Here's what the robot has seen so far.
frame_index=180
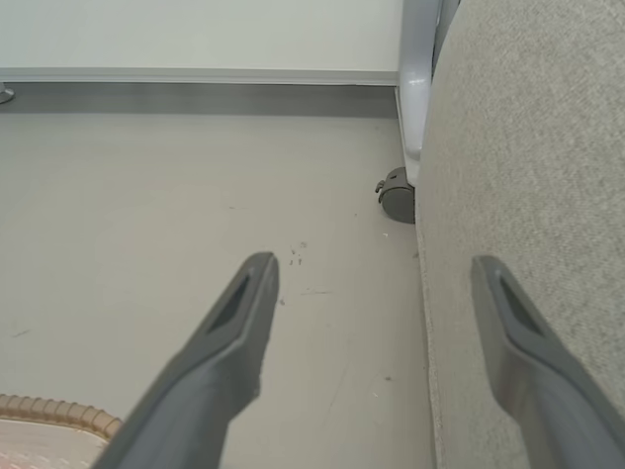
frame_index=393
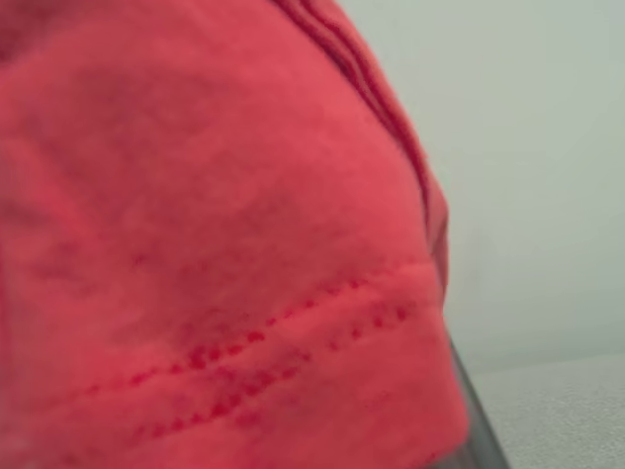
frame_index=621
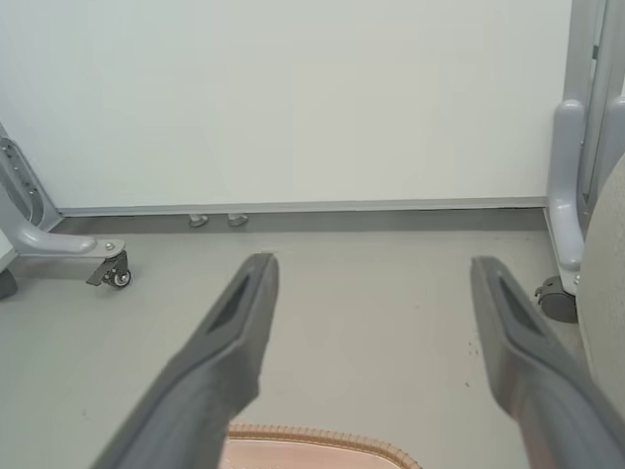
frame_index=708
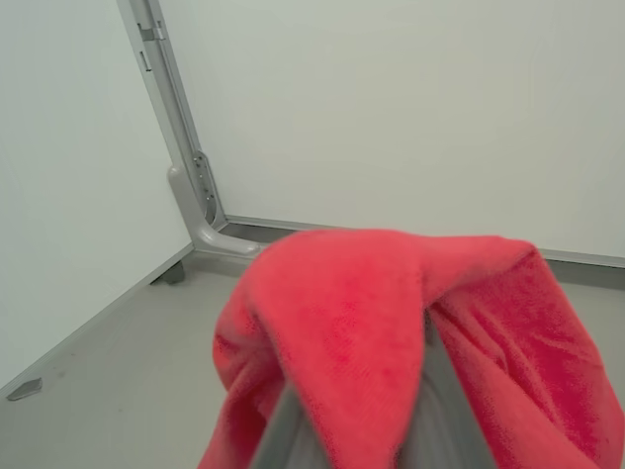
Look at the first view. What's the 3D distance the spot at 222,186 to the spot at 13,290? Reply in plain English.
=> The vector from the spot at 222,186 to the spot at 13,290 has a length of 9.3 inches.
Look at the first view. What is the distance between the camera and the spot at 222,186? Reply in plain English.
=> The spot at 222,186 has a depth from the camera of 23.2 inches.
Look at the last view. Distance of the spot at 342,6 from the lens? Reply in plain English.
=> The camera sees the spot at 342,6 at a depth of 30.8 inches.
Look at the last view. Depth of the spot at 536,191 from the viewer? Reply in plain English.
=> The distance from the camera to the spot at 536,191 is 30.6 inches.
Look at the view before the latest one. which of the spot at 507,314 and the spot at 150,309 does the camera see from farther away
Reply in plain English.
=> In terms of distance to the camera, between the spot at 507,314 and the spot at 150,309 the larger belongs to the spot at 150,309.
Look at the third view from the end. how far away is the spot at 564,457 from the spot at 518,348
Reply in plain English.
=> The straight-line distance between the spot at 518,348 and the spot at 564,457 is 21.1 inches.
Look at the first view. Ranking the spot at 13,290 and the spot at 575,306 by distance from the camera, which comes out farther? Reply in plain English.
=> Measured from the camera, the farther of the spot at 13,290 and the spot at 575,306 is the spot at 13,290.
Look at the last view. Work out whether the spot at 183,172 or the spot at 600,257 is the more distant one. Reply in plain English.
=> Of the spot at 183,172 and the spot at 600,257, the one sitting further away is the spot at 183,172.
